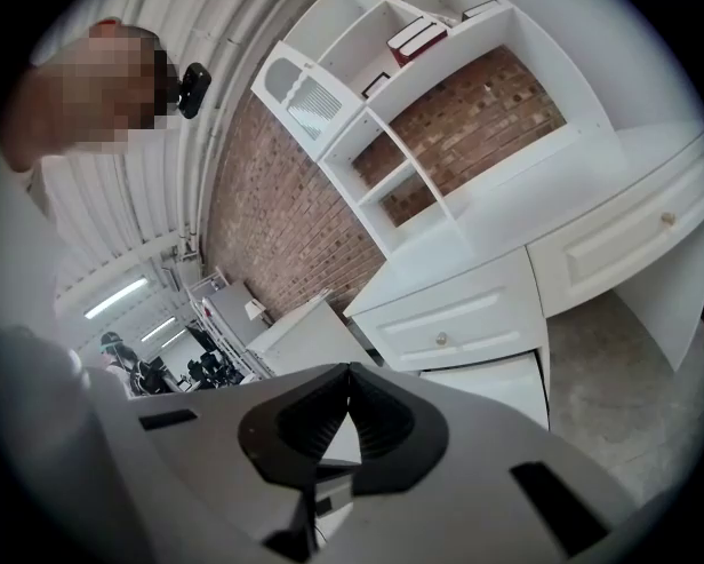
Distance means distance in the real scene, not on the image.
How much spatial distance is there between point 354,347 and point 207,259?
3.263 metres

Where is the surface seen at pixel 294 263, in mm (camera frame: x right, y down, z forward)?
(-514, -162, 1481)

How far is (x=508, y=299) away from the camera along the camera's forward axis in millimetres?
226

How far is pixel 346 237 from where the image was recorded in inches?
43.23

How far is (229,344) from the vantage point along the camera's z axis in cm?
208.0

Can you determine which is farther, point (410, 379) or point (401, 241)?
point (401, 241)

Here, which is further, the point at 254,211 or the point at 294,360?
the point at 254,211

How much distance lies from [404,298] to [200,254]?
3769 millimetres

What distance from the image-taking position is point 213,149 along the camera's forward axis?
118.1 cm

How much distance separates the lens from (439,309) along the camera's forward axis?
0.987 ft

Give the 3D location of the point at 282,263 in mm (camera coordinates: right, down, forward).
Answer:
(-657, -173, 1562)

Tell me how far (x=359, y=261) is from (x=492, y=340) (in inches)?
36.84

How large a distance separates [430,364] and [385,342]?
12.3 cm

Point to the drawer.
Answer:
[503, 383]

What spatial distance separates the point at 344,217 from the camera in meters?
1.038

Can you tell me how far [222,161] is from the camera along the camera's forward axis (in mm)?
1306

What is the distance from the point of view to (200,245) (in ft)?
8.086

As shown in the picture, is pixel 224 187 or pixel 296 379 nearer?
pixel 296 379
